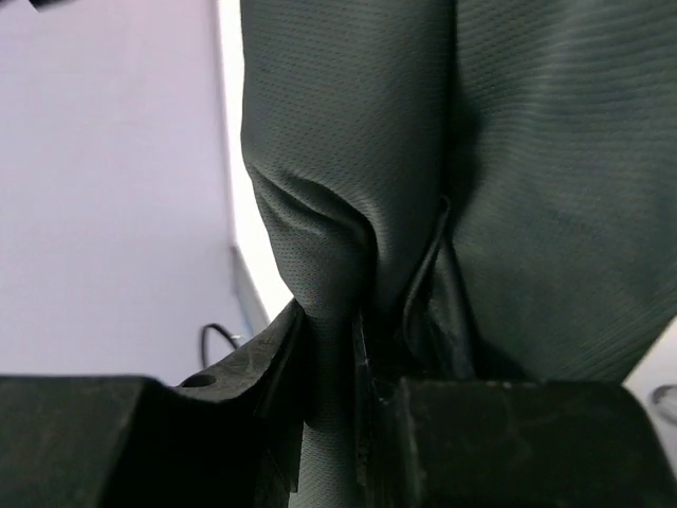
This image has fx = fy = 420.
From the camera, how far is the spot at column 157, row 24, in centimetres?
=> ~44.4 cm
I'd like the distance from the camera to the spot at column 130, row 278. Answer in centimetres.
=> ~55.3 cm
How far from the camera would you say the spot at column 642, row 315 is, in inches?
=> ~2.7 in
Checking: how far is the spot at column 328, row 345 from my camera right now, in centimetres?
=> ~12.1 cm
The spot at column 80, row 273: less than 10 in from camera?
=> No
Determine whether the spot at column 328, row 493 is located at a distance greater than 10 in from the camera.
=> No
